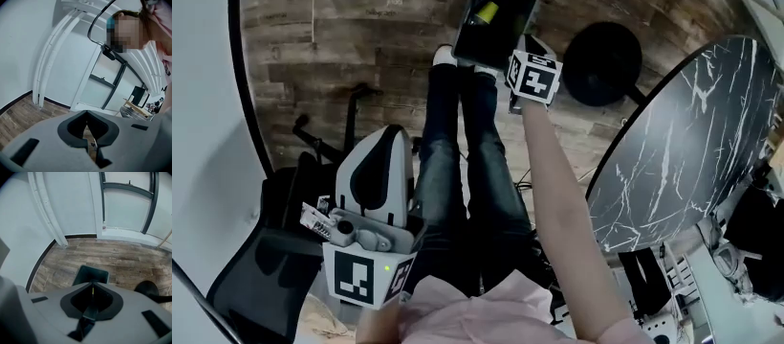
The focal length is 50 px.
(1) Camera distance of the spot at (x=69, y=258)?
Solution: 76.4 cm
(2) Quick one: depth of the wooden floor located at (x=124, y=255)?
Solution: 56.5 cm
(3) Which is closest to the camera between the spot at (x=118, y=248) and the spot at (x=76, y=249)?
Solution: the spot at (x=118, y=248)
